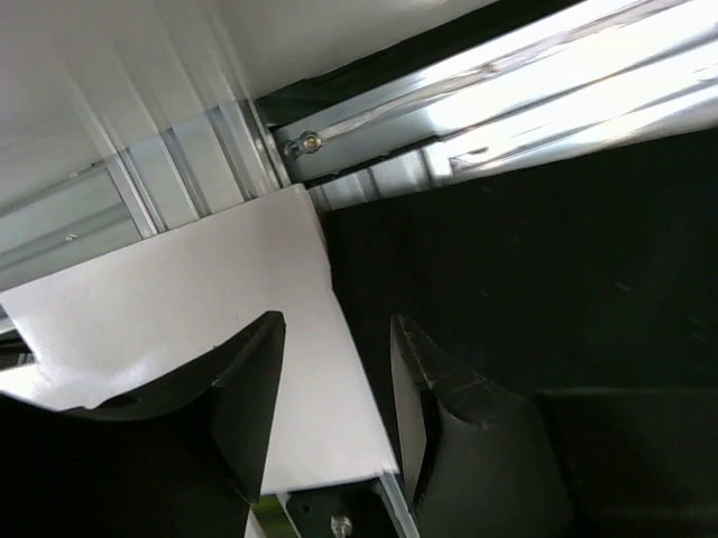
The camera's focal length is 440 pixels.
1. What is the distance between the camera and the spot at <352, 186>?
0.248 m
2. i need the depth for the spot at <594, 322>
0.238 m
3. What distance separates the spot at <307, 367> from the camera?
0.265 m
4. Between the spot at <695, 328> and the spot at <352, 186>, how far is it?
0.195 m
